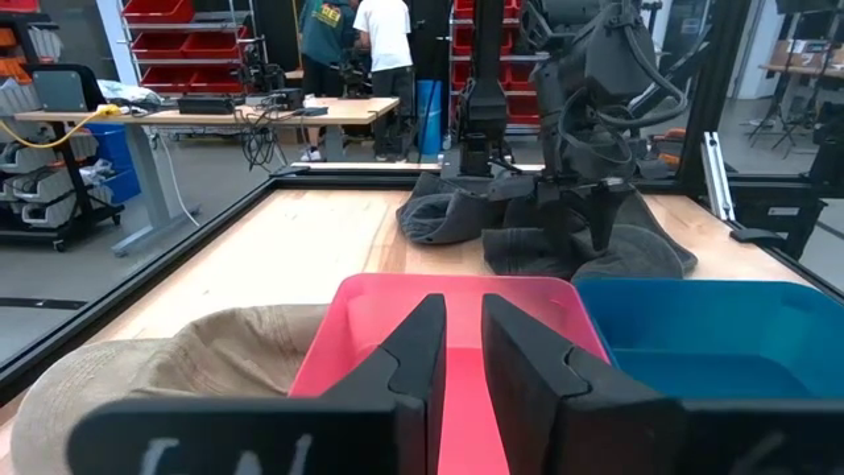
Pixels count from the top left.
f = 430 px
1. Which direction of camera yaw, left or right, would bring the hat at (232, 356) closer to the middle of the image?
left
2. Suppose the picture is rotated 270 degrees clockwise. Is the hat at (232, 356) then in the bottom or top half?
bottom
